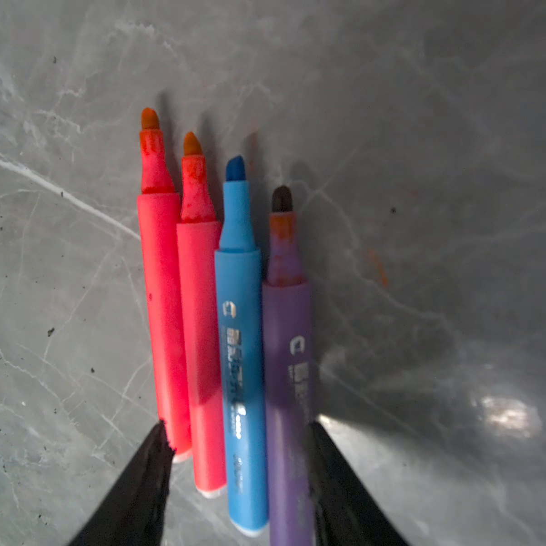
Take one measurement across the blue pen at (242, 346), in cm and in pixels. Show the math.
Physical size ≈ 1.3 cm
Edges: (220, 347), (261, 346)
Size in pixels = √((261 − 220)² + (347 − 346)²) = 41 px
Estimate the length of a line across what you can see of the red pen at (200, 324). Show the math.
Physical size ≈ 12.1 cm
Edges: (197, 139), (204, 496)
Size in pixels = √((204 − 197)² + (496 − 139)²) = 357 px
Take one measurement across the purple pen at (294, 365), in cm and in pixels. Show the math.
Physical size ≈ 1.5 cm
Edges: (263, 367), (314, 365)
Size in pixels = √((314 − 263)² + (367 − 365)²) = 51 px
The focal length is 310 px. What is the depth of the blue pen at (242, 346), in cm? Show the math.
Distance = focal length × physical size ÷ size in pixels = 310 × 1.3 ÷ 41 = 9.8 cm
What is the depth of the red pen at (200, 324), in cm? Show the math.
Distance = focal length × physical size ÷ size in pixels = 310 × 12.1 ÷ 357 = 10.5 cm
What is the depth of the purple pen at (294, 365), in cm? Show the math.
Distance = focal length × physical size ÷ size in pixels = 310 × 1.5 ÷ 51 = 9.1 cm
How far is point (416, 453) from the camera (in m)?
0.094
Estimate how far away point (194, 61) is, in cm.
10.1
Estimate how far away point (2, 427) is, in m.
0.210
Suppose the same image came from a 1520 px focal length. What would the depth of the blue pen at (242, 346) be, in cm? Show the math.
Distance = focal length × physical size ÷ size in pixels = 1520 × 1.3 ÷ 41 = 48.2 cm
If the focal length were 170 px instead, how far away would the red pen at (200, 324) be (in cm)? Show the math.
Distance = focal length × physical size ÷ size in pixels = 170 × 12.1 ÷ 357 = 5.8 cm
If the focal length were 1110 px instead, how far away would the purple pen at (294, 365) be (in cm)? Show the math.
Distance = focal length × physical size ÷ size in pixels = 1110 × 1.5 ÷ 51 = 32.6 cm
